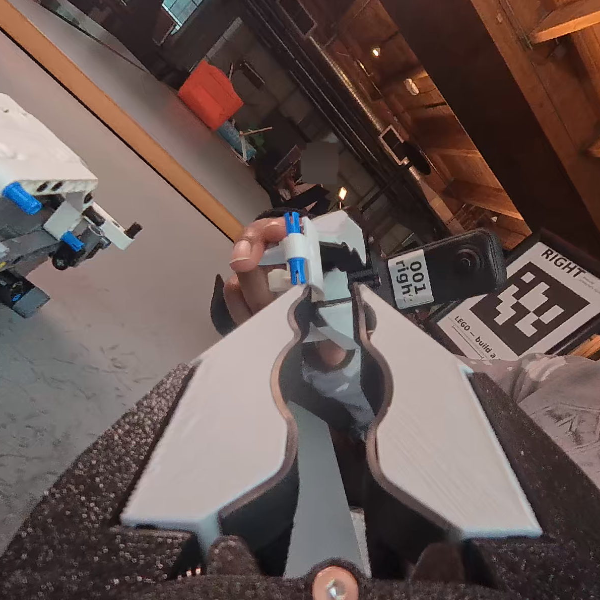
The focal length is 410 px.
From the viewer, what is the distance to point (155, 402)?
0.285ft

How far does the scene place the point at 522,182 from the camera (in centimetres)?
410.2

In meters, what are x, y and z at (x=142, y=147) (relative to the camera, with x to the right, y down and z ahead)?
(-0.230, -0.221, 0.648)

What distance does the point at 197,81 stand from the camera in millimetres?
2623

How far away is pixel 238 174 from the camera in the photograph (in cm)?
131.5

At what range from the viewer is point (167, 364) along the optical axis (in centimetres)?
28.2

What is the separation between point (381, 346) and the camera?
3.96 inches

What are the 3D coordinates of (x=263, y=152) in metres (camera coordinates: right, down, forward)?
(-0.341, -1.492, 4.389)

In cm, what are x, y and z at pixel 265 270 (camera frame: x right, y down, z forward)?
(-2.0, -1.7, 25.9)

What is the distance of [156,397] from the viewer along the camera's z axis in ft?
0.289

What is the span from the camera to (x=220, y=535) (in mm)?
62

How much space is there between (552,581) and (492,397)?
0.038 meters

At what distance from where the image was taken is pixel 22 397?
0.593 feet
